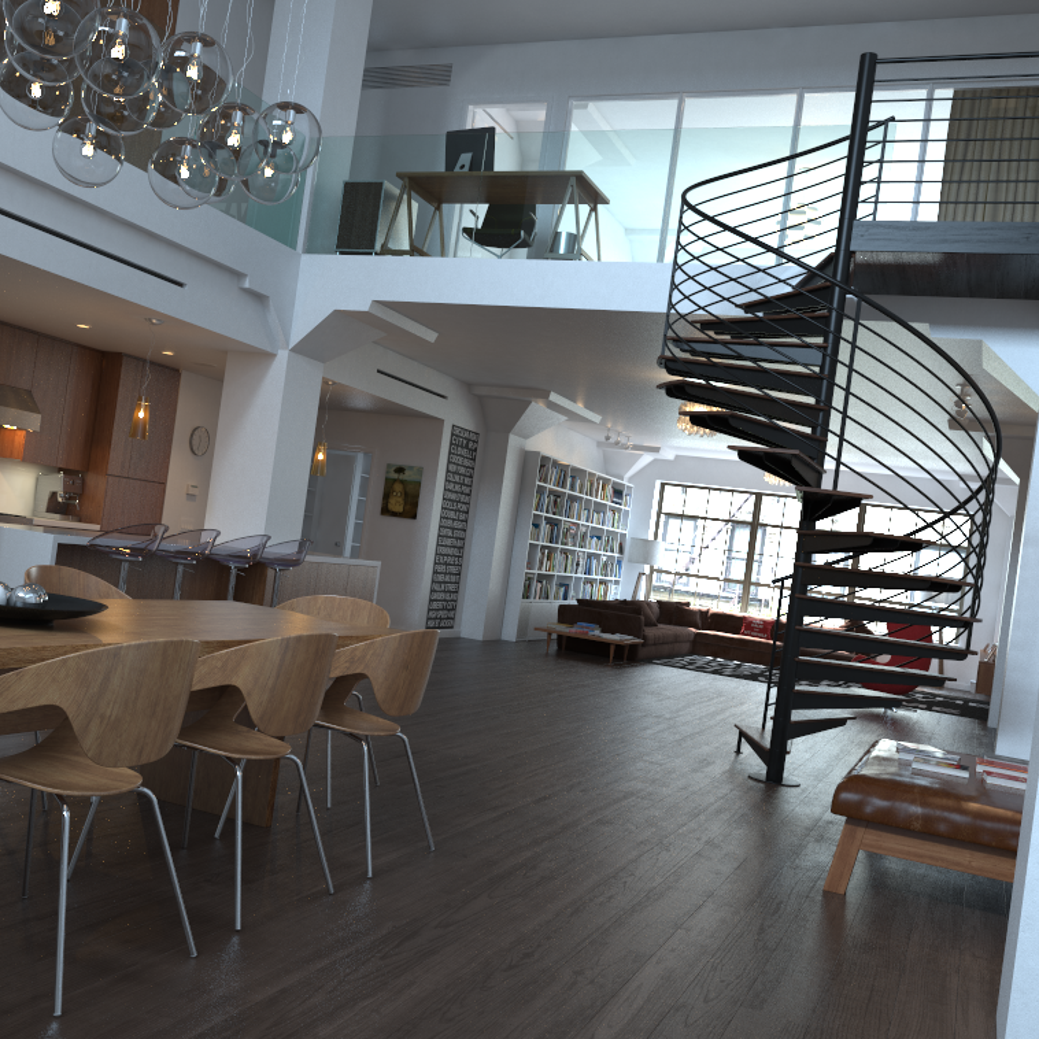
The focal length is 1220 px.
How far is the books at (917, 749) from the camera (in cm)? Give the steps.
Opposite edges: (895, 746), (944, 752)
True size ≈ 23.5 cm
Size in the image = √((944 − 895)² + (752 − 746)²) = 49 px
Depth = focal length × true size ÷ size in the image = 1220 × 23.5 ÷ 49 = 585.1 cm
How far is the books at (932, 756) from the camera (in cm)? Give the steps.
Opposite edges: (896, 751), (960, 759)
True size ≈ 29.2 cm
Size in the image = √((960 − 896)² + (759 − 751)²) = 64 px
Depth = focal length × true size ÷ size in the image = 1220 × 29.2 ÷ 64 = 556.6 cm
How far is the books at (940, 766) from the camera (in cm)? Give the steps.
Opposite edges: (911, 762), (968, 772)
True size ≈ 24.9 cm
Size in the image = √((968 − 911)² + (772 − 762)²) = 58 px
Depth = focal length × true size ÷ size in the image = 1220 × 24.9 ÷ 58 = 523.8 cm
